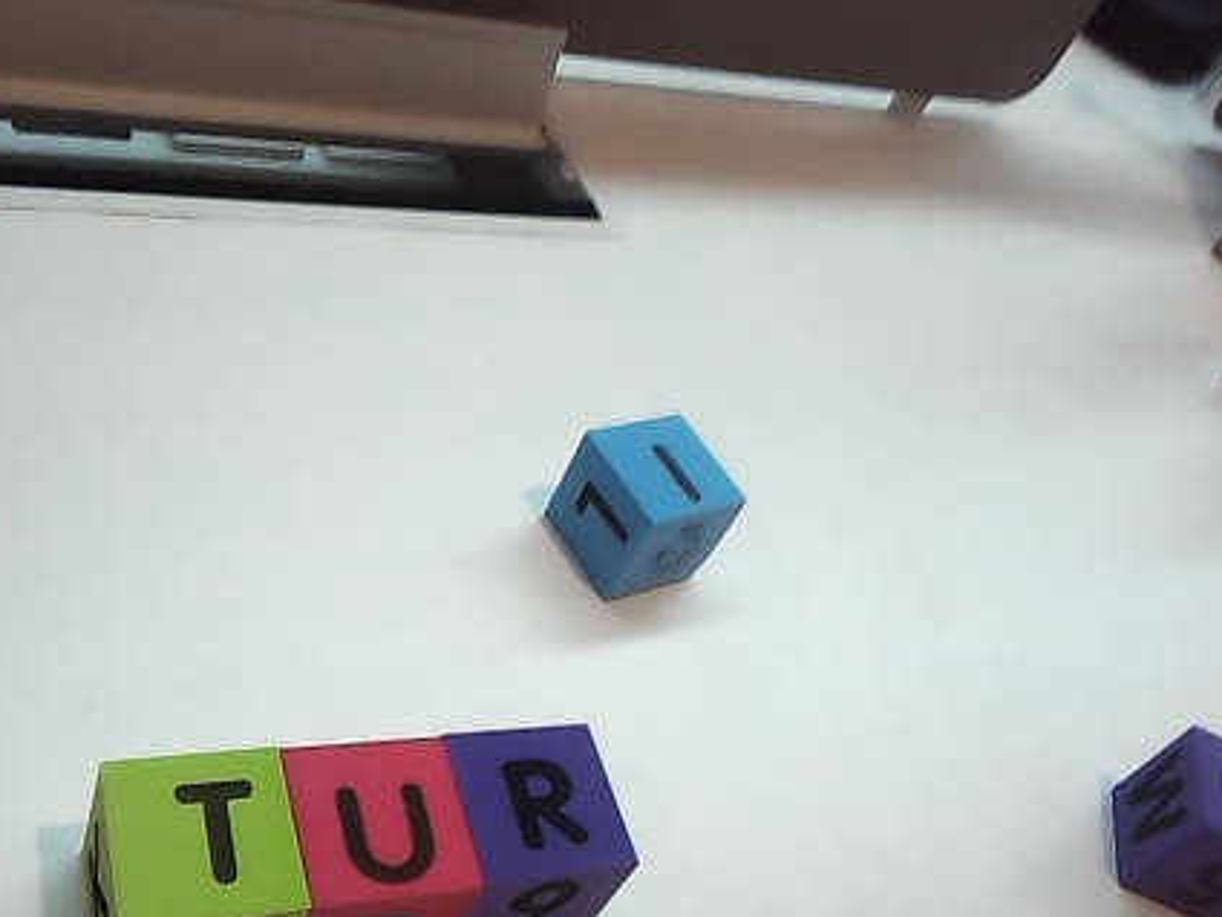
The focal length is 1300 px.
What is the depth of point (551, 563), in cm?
53.6
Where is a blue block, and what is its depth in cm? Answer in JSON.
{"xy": [641, 508], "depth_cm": 50.1}
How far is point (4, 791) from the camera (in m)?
0.399
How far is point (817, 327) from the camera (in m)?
0.719
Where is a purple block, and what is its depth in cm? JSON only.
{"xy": [1211, 823], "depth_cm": 48.6}
